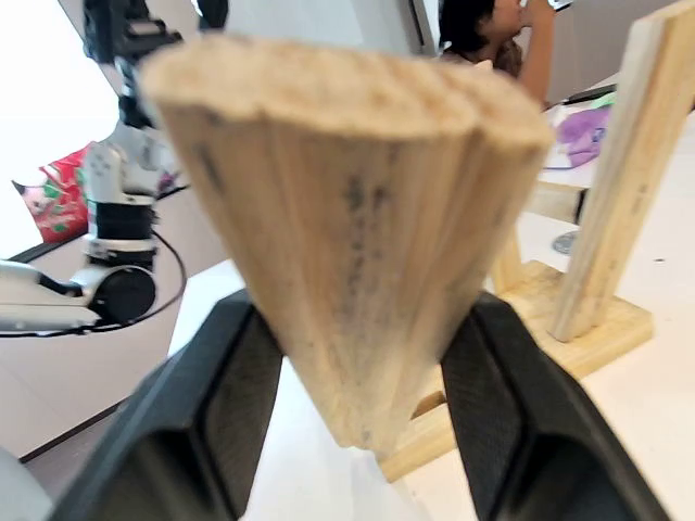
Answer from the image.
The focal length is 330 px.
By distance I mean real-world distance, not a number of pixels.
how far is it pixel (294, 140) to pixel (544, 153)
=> Around 1.5 inches
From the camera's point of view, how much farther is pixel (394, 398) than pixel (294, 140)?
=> Around 2.0 inches
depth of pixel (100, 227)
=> Around 14.3 inches
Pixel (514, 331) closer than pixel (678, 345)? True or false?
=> True
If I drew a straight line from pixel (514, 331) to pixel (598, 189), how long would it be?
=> Around 6.2 inches
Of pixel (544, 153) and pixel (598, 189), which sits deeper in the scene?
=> Pixel (598, 189)
